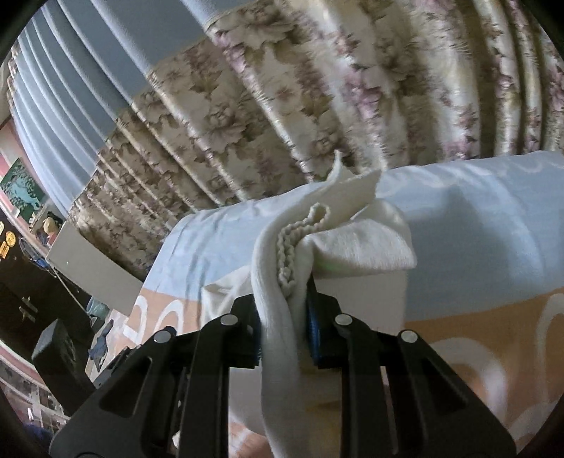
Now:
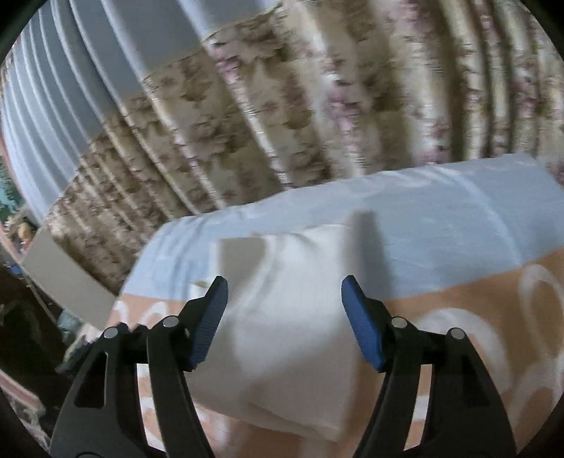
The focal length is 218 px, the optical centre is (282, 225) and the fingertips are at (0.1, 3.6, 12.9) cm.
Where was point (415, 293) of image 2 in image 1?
[432, 316]
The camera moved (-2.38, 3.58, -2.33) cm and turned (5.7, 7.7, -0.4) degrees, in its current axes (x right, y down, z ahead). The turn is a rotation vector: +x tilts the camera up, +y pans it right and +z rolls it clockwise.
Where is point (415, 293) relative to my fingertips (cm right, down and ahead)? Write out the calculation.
In image 1: (432, 316)
Lens distortion: too large to triangulate
Depth by eye ≈ 20.5 cm
Right of the camera ≈ 15.1 cm
Down from the camera ≈ 7.7 cm
Offset = (right, down, depth) - fingertips = (15.1, 7.7, 20.5) - (0.1, 3.6, 12.9) = (15.0, 4.1, 7.6) cm
If I closed now, would that point be between the fingertips? no
